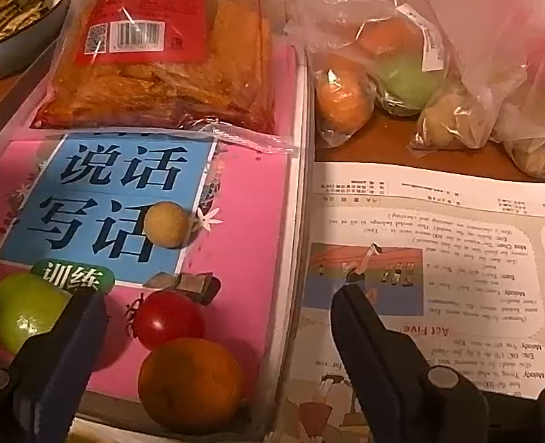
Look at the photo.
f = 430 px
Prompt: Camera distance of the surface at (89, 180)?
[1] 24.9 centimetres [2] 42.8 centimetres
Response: 1

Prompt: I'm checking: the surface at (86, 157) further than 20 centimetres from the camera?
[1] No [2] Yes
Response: 2

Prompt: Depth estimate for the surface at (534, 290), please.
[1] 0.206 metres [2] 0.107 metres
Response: 1

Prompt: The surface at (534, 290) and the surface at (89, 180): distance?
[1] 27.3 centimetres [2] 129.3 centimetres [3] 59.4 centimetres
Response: 1

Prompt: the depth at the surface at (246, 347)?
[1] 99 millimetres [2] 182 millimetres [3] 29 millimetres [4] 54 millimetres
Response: 2

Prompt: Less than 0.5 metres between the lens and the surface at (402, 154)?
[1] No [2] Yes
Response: 2

